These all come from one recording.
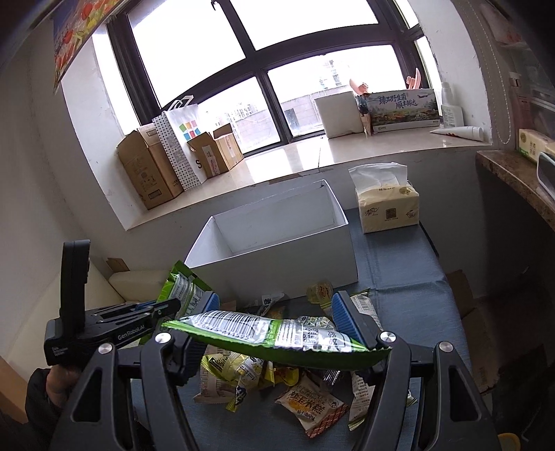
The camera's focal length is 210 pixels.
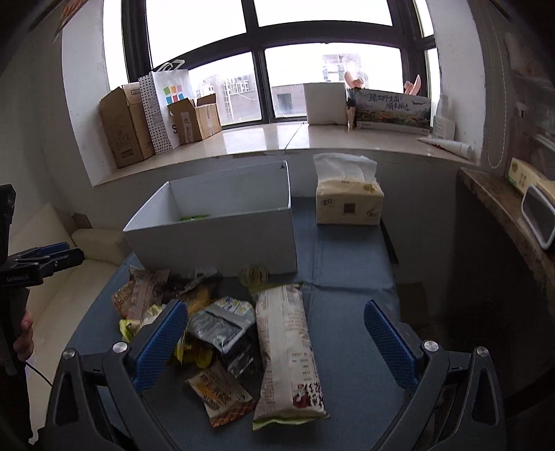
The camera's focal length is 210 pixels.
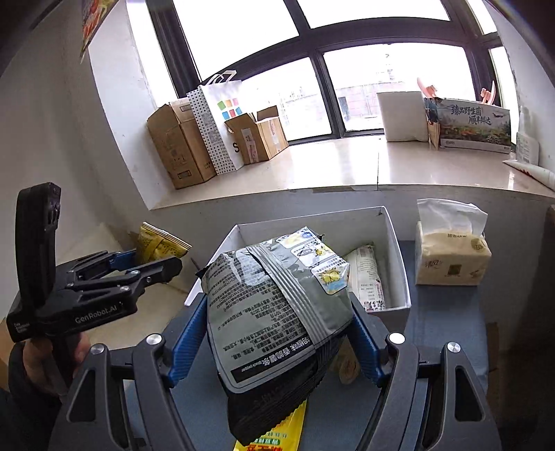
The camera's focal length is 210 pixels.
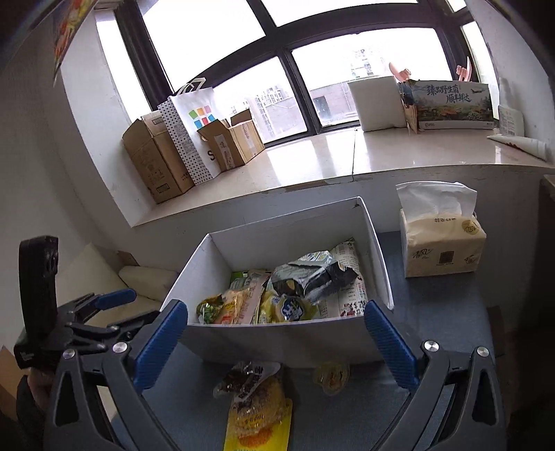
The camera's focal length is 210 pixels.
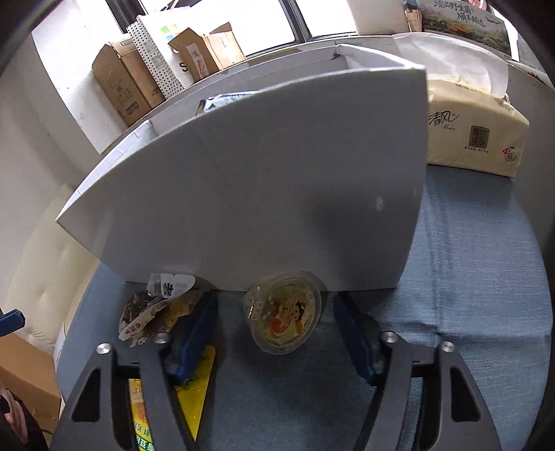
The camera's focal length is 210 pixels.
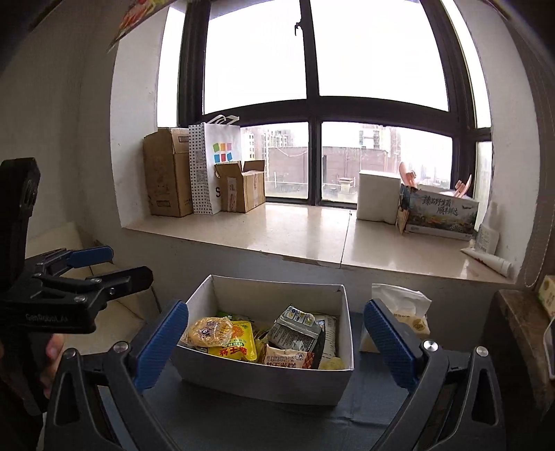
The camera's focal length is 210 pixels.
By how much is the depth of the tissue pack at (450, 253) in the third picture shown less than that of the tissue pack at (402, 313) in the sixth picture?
10.8cm
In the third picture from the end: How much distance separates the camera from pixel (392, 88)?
45.7cm
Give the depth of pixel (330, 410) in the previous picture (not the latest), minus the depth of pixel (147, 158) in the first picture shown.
-70.7cm
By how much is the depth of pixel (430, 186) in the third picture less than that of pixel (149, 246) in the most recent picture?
41.2cm
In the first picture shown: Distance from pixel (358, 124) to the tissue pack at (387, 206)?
51.7cm
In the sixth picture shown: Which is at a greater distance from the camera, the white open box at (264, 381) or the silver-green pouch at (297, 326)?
the silver-green pouch
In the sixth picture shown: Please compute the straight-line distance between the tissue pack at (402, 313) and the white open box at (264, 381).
29.0cm
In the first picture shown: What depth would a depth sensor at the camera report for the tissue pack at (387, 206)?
38.4cm
